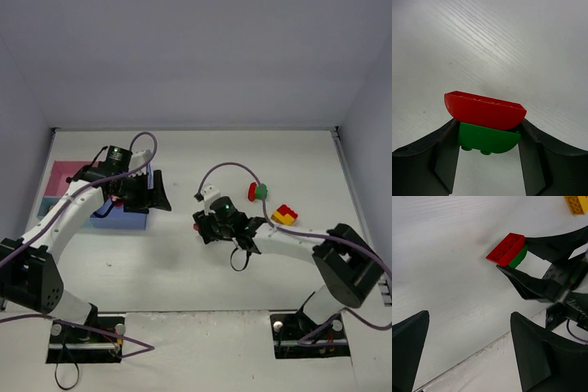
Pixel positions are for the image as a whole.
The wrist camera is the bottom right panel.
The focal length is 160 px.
**Is the yellow brick near 580,203 leftward or rightward of the gripper?**
right

**How far must you still advance to be level with the yellow brick near 580,203?**
30.3cm

